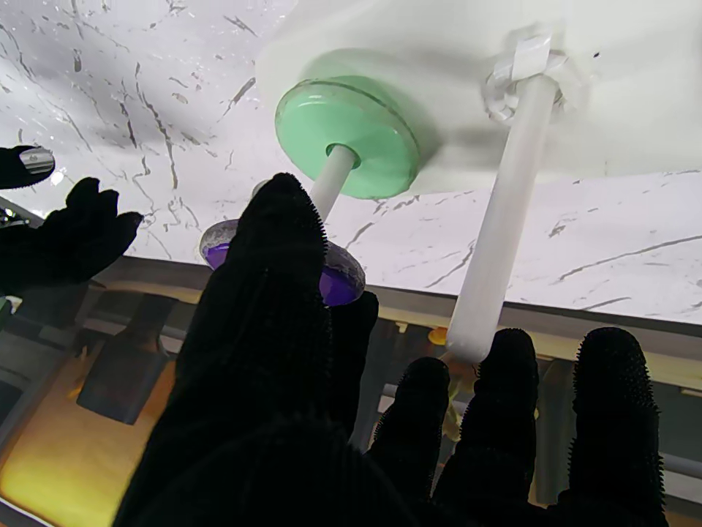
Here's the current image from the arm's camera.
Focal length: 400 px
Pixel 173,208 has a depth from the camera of 44 centimetres.
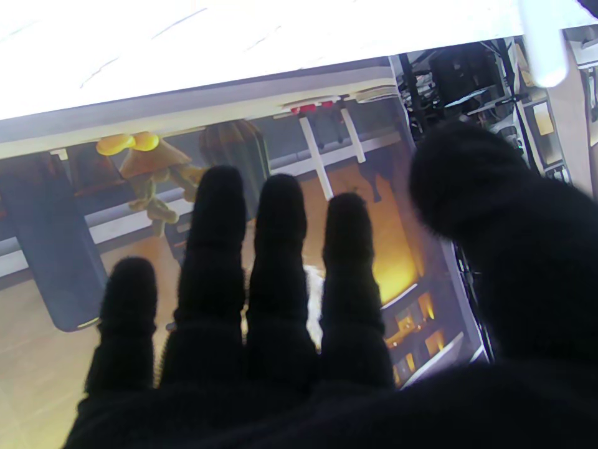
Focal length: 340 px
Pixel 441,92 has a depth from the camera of 275 centimetres.
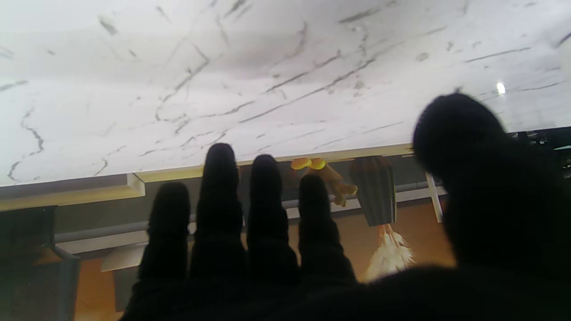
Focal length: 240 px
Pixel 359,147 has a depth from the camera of 38 centimetres.
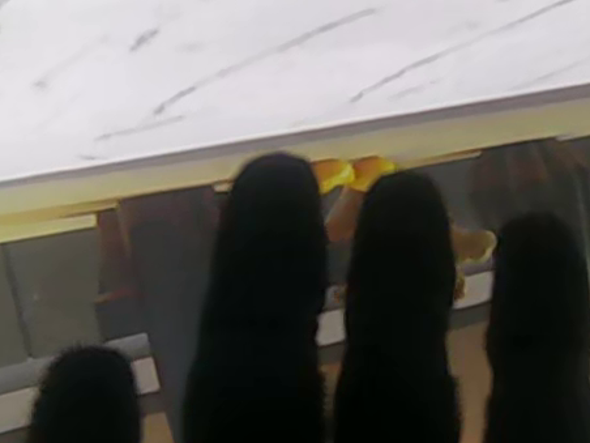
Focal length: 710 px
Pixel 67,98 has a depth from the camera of 27 centimetres.
